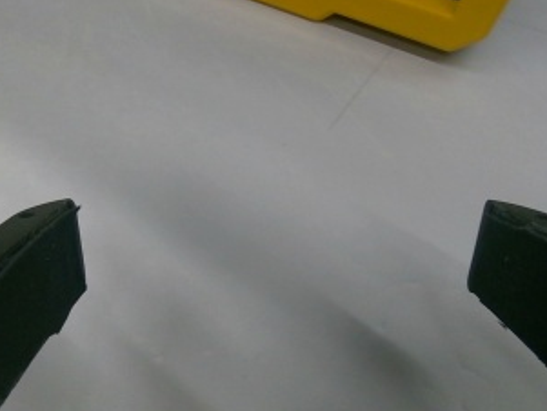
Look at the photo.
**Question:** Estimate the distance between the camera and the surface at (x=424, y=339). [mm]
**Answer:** About 117 mm

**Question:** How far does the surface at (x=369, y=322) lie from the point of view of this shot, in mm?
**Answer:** About 118 mm

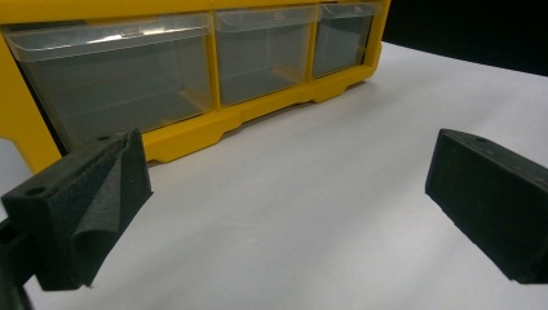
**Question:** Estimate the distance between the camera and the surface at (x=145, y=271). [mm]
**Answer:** About 150 mm

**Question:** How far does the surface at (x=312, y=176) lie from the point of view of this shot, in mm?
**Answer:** About 224 mm

